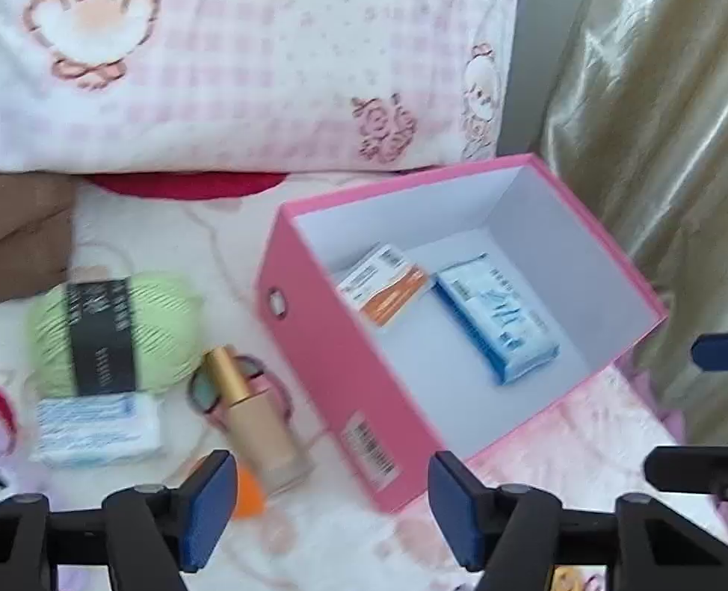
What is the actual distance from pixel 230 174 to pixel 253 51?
4.73 inches

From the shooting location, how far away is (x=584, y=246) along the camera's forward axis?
1.637 ft

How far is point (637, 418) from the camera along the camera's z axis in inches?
20.06

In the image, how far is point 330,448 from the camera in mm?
391

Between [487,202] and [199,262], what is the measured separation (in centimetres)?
28.8

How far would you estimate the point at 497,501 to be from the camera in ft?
0.34

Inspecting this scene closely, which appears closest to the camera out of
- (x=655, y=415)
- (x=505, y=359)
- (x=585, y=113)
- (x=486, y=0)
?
(x=505, y=359)

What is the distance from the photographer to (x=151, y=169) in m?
0.42

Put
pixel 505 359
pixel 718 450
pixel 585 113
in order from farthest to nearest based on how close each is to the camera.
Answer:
pixel 585 113 > pixel 505 359 > pixel 718 450

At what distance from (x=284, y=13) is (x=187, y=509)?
0.45 metres

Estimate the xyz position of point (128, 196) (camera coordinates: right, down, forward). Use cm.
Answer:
(-20.2, -8.9, 44.8)

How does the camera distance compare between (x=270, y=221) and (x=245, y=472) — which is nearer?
(x=245, y=472)

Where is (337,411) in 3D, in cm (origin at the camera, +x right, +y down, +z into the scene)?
(-1.8, 7.9, 37.6)

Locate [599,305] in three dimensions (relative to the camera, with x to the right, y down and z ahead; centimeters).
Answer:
(22.5, 0.7, 50.2)

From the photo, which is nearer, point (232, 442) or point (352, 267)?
point (232, 442)

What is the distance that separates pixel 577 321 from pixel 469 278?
0.12 m

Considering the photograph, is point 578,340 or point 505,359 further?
point 578,340

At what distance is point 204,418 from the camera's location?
373 millimetres

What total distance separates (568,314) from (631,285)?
8.2 centimetres

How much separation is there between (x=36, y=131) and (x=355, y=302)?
269 mm

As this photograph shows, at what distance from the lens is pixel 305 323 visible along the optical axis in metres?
0.38

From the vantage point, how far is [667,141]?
741 mm

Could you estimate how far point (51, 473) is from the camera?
0.31 m
